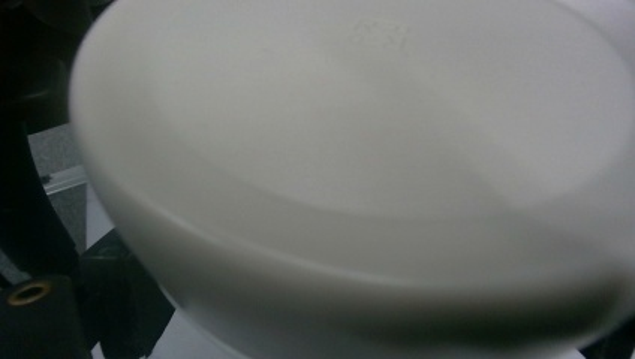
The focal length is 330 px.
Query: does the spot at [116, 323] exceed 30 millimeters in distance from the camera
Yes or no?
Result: Yes
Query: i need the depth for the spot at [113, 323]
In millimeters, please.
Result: 62 millimeters
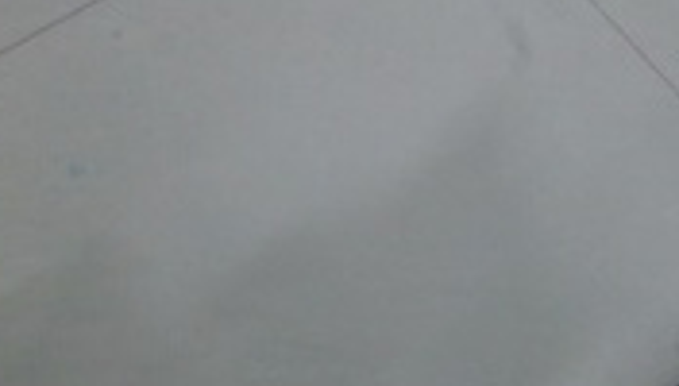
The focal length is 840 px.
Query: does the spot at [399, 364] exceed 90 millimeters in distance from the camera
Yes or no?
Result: Yes
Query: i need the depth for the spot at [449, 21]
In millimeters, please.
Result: 154 millimeters
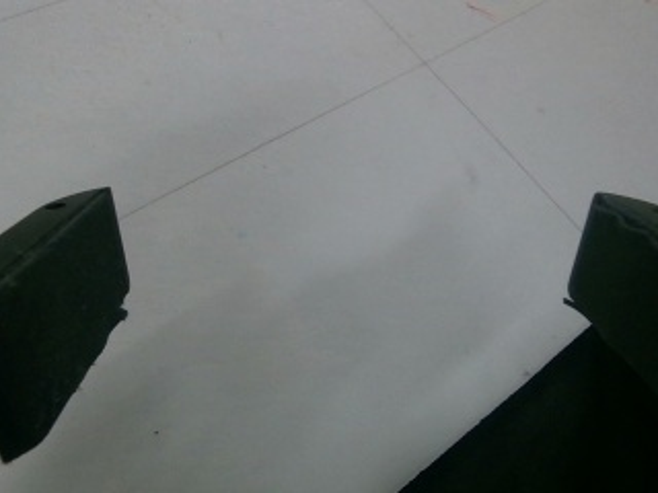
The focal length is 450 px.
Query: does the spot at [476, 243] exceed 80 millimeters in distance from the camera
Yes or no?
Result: Yes
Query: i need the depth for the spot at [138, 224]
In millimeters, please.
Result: 133 millimeters
